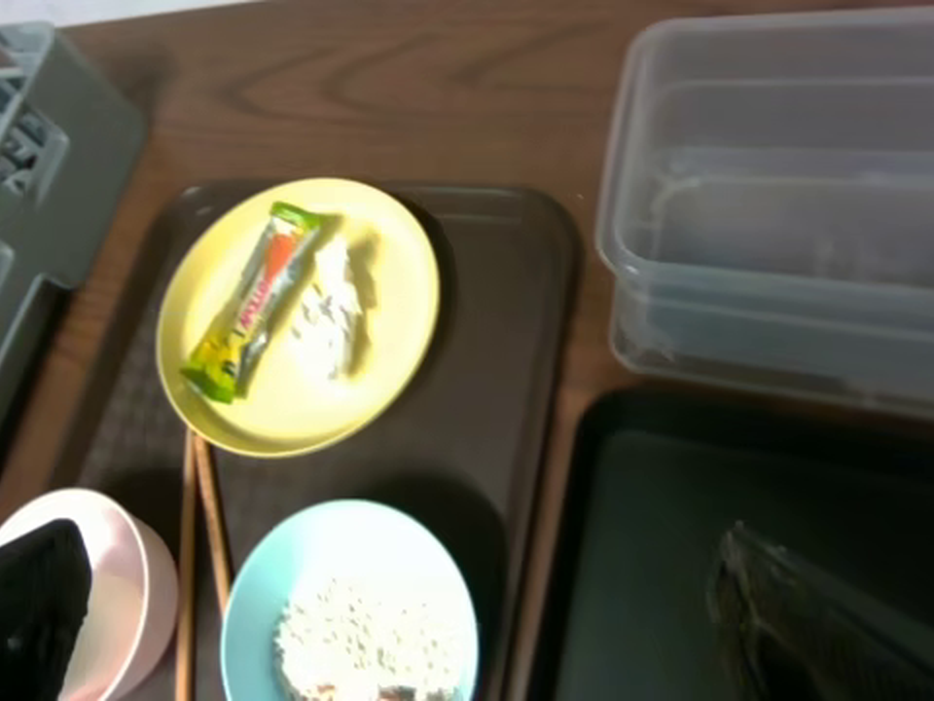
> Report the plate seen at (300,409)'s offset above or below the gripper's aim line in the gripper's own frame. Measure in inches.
The up/down move of the end effector in its own frame that lines it up with the plate seen at (300,409) is 4.6 in down.
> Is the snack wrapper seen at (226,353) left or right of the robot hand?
Left!
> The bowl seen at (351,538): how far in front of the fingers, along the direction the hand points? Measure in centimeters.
Looks like 17.5 cm.
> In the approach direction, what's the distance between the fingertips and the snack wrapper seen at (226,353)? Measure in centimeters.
Roughly 28.5 cm.
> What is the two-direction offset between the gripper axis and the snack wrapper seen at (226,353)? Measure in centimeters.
Move the gripper 10.4 cm left and 9.6 cm down.
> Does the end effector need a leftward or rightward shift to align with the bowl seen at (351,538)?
I'm going with left.
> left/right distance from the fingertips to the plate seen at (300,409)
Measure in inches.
From here, 2.2 in left.
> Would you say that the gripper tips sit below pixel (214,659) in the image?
No.
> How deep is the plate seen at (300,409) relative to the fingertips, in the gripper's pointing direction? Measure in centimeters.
The plate seen at (300,409): 25.2 cm.
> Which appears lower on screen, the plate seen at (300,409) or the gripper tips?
In the shot, the gripper tips appear lower than the plate seen at (300,409).
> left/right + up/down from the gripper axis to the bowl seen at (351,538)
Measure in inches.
To line the gripper up with the bowl seen at (351,538) in its own frame, it should move 0.8 in left and 5.7 in down.
